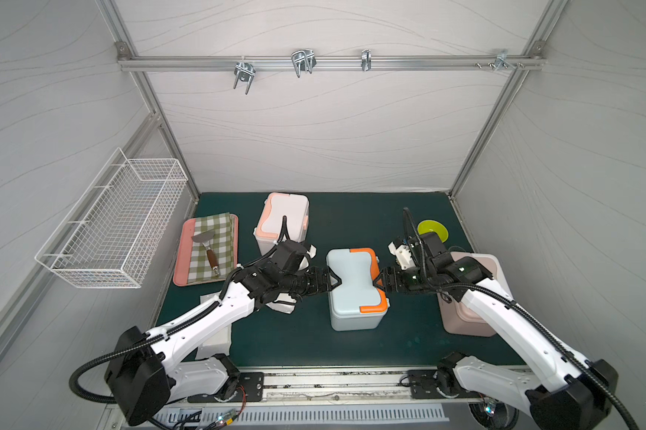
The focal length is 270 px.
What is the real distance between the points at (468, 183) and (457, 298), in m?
0.821
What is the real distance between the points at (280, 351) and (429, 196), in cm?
92.5
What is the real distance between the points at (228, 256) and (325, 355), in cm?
49.1
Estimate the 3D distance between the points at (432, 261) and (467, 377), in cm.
28.2
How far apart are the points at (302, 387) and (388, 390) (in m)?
0.238
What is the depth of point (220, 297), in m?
0.499
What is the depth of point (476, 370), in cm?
60.0
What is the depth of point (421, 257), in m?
0.596
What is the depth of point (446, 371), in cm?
66.4
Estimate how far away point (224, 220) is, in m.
1.125
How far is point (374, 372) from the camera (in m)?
0.786
